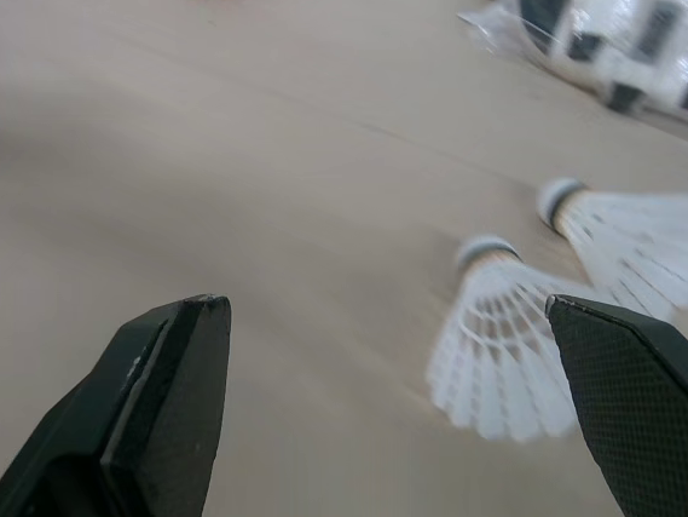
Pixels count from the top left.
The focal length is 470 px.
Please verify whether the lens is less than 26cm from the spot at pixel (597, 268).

yep

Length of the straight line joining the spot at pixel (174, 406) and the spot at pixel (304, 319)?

It's about 9.4cm.

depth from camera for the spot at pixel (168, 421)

Close to 6.3cm.

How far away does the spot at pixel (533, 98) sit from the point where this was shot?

The camera is 32.1cm from the spot at pixel (533, 98).

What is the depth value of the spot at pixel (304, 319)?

I'd estimate 15.9cm.

